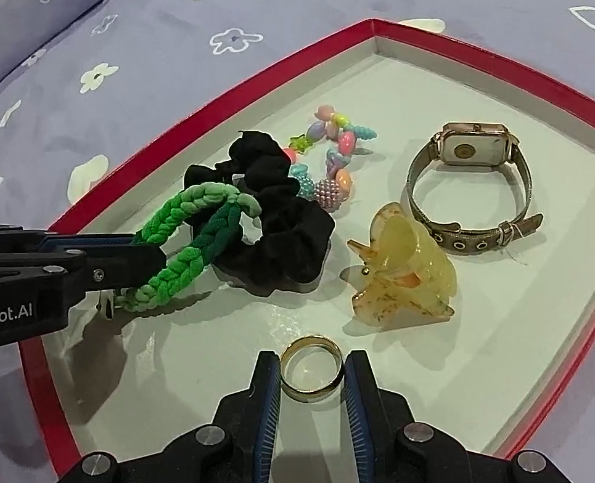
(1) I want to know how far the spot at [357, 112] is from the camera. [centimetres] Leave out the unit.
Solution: 21.0
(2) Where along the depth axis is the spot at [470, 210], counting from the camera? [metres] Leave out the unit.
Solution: 0.155
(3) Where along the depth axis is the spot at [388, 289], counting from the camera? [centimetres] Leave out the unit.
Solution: 12.0
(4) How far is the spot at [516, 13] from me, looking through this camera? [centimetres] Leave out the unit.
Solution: 21.2
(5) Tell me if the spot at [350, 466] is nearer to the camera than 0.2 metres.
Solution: yes
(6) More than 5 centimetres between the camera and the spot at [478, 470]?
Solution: yes
